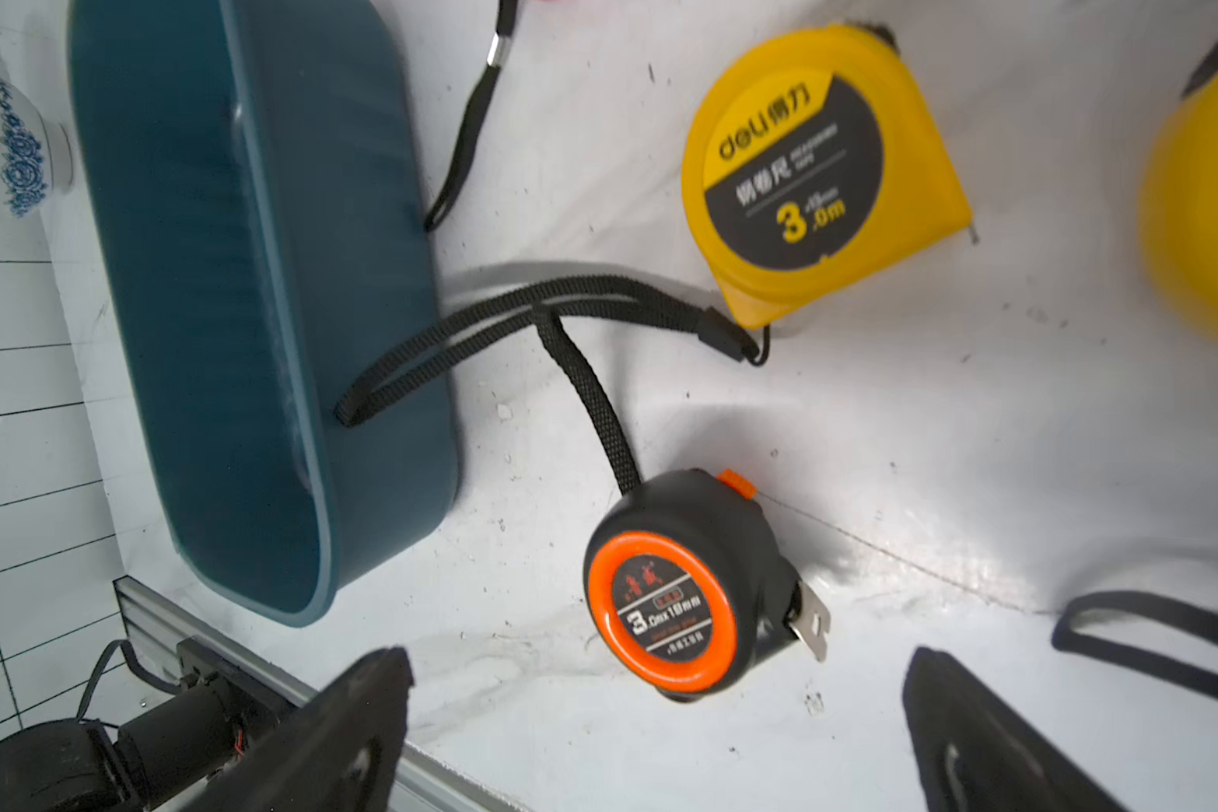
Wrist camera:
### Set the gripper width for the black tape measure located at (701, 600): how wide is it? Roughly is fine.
5 cm, roughly.

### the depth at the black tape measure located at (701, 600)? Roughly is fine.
That's 13 cm.

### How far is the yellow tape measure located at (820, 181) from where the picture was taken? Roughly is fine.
Depth: 11 cm.

